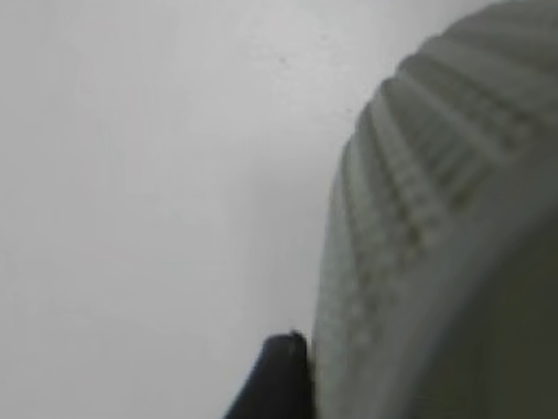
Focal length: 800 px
1. Which one is more in the foreground, the spot at [98, 369] or the spot at [555, 361]?
The spot at [555, 361].
2. Tell me whether the spot at [519, 296] is closer to the camera than the spot at [38, 142]. Reply YES or NO.
YES.
3. How far does the spot at [299, 192] lie from the point of view of this shot? A rough figure will do.
24 centimetres.
4. Report the depth value at the spot at [171, 379]. A rough figure will do.
26 centimetres.
5. So is the spot at [143, 159] further from the camera than 50 centimetres, would you say? Reply YES or NO.
NO.
